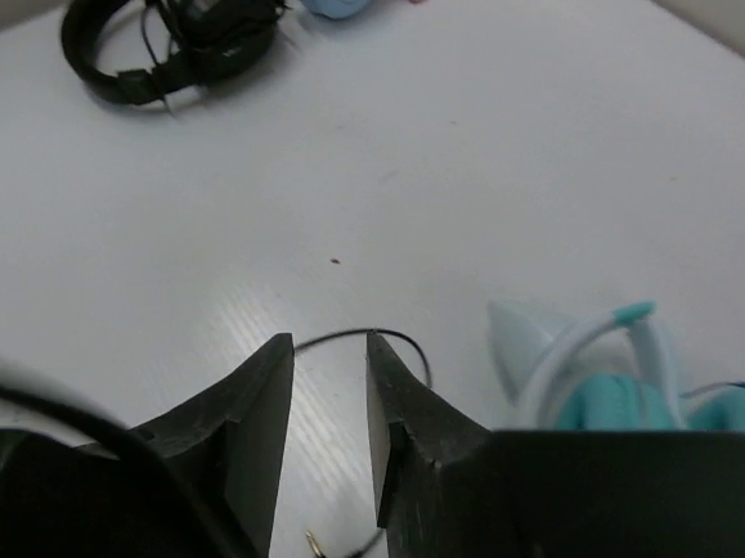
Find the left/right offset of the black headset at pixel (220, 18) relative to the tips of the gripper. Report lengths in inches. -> The horizontal offset in the image from the tool tip to the black headset at pixel (220, 18) is 3.7 in to the left.
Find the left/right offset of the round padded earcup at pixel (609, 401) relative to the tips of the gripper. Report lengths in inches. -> The horizontal offset in the image from the tool tip to the round padded earcup at pixel (609, 401) is 4.8 in to the right.
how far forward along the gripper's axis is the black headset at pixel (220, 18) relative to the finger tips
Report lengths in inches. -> The fingertips would draw even with the black headset at pixel (220, 18) after a forward move of 12.8 in.
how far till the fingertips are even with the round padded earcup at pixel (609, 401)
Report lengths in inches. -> Projected onto the approach axis, the distance from the fingertips to the round padded earcup at pixel (609, 401) comes to 0.9 in.
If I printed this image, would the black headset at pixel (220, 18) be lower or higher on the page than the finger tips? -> The black headset at pixel (220, 18) is higher in the image.
